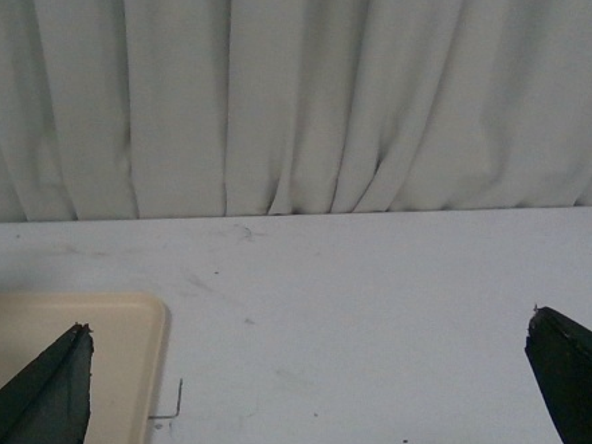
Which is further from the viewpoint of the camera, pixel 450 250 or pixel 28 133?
pixel 450 250

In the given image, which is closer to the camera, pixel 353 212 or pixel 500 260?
pixel 500 260

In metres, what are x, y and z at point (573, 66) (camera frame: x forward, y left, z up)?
(0.542, -0.270, 0.152)

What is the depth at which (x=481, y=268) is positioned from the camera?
0.567 metres

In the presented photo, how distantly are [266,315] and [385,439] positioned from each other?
15.1cm

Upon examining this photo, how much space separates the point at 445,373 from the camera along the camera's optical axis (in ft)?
1.465

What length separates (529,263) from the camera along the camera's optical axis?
57.8cm

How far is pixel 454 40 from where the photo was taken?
0.513 meters

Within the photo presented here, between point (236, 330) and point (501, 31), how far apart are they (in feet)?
1.225

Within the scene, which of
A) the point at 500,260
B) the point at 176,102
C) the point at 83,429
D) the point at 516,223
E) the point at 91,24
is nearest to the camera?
the point at 83,429

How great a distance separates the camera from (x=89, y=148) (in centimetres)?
52.7

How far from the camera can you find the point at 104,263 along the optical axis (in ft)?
1.765

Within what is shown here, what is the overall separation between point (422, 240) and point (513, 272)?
0.314 feet

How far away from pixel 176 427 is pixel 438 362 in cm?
21.8

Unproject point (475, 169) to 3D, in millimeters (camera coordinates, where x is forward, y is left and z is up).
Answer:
(613, -198, 59)

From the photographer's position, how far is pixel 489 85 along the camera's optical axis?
0.552 meters

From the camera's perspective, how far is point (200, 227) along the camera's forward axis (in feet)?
1.977

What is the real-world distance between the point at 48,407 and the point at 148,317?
41.4 centimetres

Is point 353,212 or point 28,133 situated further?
point 353,212

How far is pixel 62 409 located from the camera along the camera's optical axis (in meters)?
0.083

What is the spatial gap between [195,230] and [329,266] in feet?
0.515

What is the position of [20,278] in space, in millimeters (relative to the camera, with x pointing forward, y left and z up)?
(513, 276, -57)

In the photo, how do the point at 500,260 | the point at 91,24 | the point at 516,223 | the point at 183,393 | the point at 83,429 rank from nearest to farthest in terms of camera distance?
the point at 83,429, the point at 183,393, the point at 91,24, the point at 500,260, the point at 516,223
